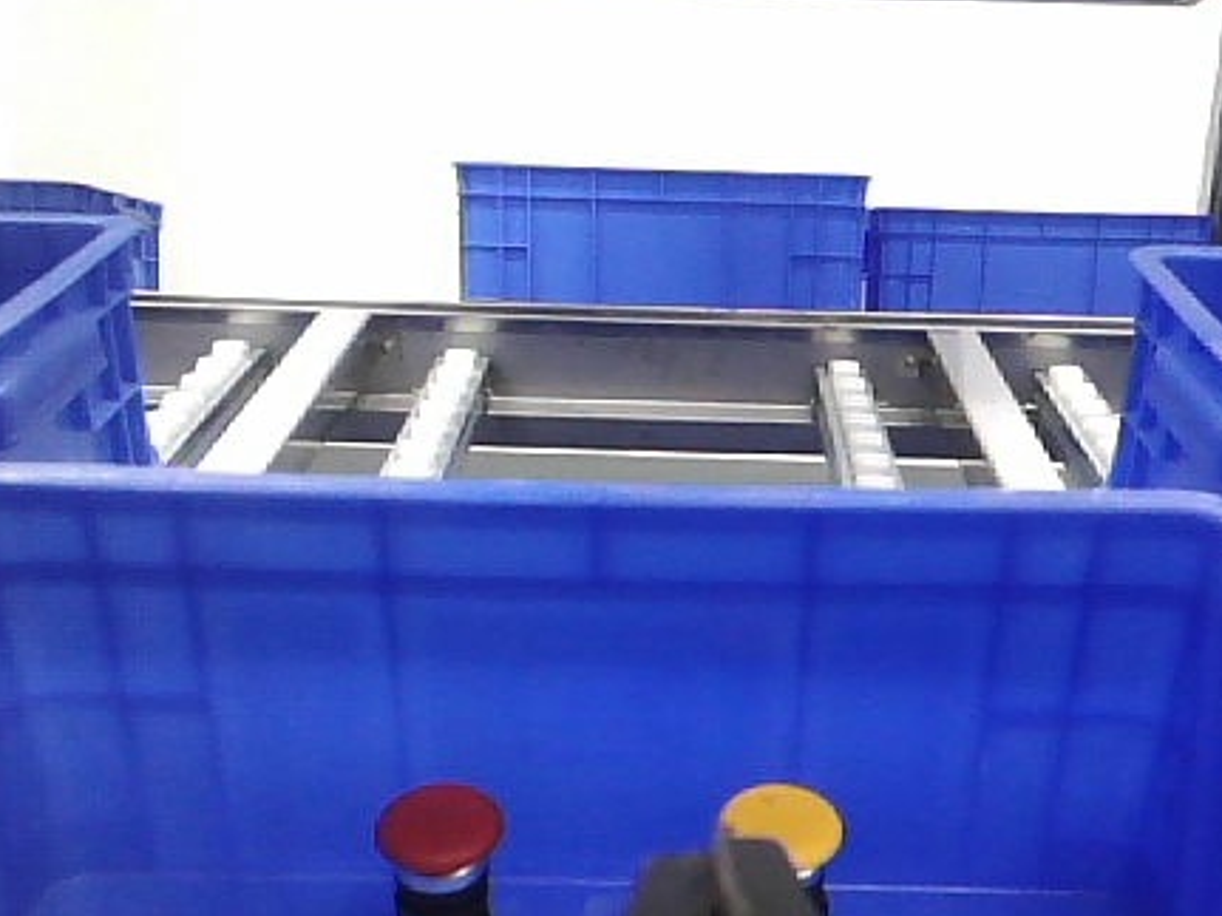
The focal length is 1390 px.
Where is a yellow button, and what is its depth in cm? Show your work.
Pixel: (789, 815)
Edge pixels: (736, 795), (837, 847)
Size in pixels = sqrt((837 - 736)^2 + (847 - 795)^2) = 114 px
Real size ≈ 3.6 cm
Distance = focal length * real size / size in pixels = 1390 * 3.6 / 114 = 43.9 cm
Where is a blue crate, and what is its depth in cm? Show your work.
Pixel: (625, 236)
Edge pixels: (464, 231), (860, 244)
Size in pixels = sqrt((860 - 464)^2 + (244 - 231)^2) = 396 px
Real size ≈ 41.9 cm
Distance = focal length * real size / size in pixels = 1390 * 41.9 / 396 = 147.1 cm
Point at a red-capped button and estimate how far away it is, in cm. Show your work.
Pixel: (443, 829)
Edge pixels: (375, 829), (503, 829)
Size in pixels = 503 - 375 = 128 px
Real size ≈ 3.9 cm
Distance = focal length * real size / size in pixels = 1390 * 3.9 / 128 = 42.4 cm
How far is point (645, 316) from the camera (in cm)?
113.7
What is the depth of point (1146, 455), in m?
0.727
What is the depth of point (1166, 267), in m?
0.723
